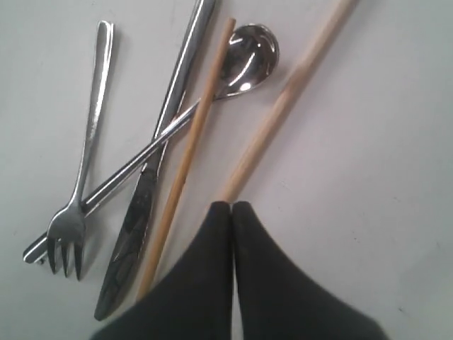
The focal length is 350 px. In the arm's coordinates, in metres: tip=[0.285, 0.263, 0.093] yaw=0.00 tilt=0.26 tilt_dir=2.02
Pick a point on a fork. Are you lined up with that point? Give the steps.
Fork: at (85, 163)
Where the gripper would land: (239, 190)
Offset right in the picture ≈ -0.095 m
Offset up in the picture ≈ 0.015 m
Picture right, in the arm's axes = (cos(yaw), sin(yaw)) = (cos(0.00), sin(0.00)) = (1.000, 0.000)
Picture up, in the arm's axes = (-sin(yaw), cos(yaw)) = (0.000, 1.000)
Move = offset right × picture right + offset up × picture up = -0.095 × (1.000, 0.000) + 0.015 × (0.000, 1.000) = (-0.095, 0.015) m
New position = tip + move = (0.285, 0.263) + (-0.095, 0.015) = (0.190, 0.278) m
Length of the move = √((-0.095)² + 0.015²) = 0.096 m
Lined up (within 0.02 m)? 0.096 ≥ 0.02, so no
